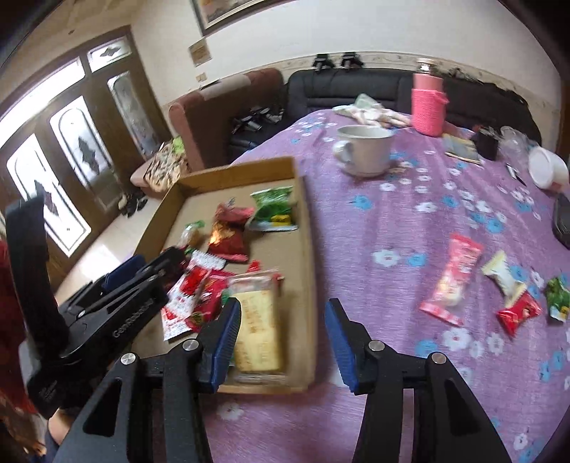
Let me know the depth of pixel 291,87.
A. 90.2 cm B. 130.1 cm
B. 130.1 cm

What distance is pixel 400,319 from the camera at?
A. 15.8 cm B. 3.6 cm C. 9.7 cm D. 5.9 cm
A. 15.8 cm

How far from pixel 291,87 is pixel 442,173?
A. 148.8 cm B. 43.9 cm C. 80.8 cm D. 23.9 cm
A. 148.8 cm

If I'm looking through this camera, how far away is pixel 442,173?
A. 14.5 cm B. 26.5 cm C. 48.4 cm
B. 26.5 cm

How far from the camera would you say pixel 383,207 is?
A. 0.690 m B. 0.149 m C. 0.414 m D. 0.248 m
D. 0.248 m

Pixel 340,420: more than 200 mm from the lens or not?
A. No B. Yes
A. No

